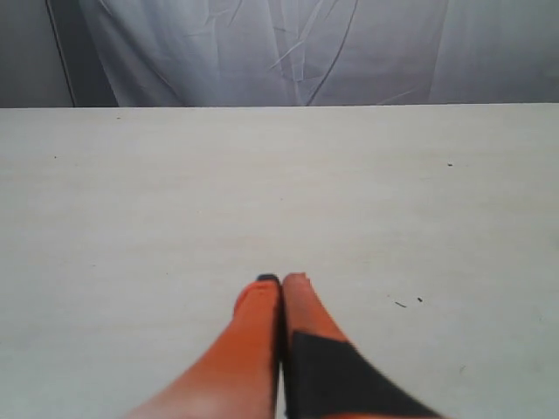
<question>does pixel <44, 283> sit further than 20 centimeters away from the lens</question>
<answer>yes</answer>
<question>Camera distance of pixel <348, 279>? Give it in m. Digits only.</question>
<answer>0.367</answer>
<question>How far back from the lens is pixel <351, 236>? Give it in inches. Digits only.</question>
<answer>16.4</answer>
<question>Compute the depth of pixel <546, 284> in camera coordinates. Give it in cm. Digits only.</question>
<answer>36.9</answer>
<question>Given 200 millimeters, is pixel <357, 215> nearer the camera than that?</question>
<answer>no</answer>
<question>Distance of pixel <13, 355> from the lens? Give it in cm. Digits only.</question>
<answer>30.0</answer>
